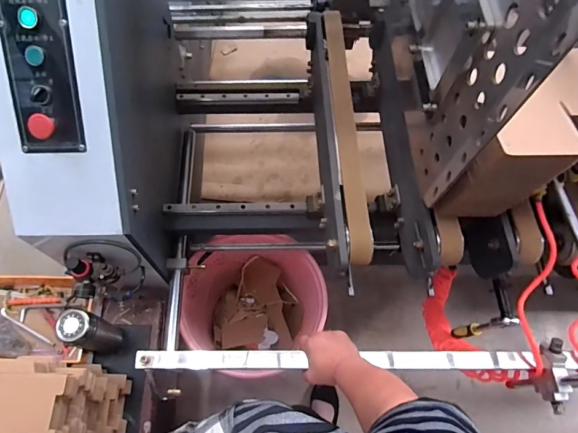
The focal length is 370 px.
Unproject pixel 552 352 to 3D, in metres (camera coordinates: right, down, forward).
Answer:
(0.430, 0.225, 0.637)

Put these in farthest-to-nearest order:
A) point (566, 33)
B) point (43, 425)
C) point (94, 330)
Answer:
point (94, 330)
point (43, 425)
point (566, 33)

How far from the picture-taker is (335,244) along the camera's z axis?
738mm

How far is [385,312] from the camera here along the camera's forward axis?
4.584ft

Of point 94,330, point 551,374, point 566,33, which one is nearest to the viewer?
point 566,33

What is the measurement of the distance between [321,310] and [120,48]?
77.6 centimetres

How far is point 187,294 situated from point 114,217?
0.464m

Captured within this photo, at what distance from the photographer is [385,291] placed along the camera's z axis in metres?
1.411

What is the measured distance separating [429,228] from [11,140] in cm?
80.8

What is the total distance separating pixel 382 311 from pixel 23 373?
114.6 centimetres

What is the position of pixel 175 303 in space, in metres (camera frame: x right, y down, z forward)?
(-0.294, 0.226, 0.925)

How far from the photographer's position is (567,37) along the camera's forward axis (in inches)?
15.89

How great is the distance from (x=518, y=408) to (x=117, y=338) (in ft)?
4.196

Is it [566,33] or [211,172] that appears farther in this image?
[211,172]

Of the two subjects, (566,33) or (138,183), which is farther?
(138,183)

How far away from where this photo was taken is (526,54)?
1.550 ft

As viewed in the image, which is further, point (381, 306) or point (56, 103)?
point (381, 306)

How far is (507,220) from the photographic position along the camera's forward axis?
2.430 ft

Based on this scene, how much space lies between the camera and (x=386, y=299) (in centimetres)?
140.7

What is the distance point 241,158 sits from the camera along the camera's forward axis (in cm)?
170.4

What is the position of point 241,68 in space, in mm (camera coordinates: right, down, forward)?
(-254, -760, 1951)

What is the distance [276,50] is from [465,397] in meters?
1.757

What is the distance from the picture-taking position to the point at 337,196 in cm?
75.7
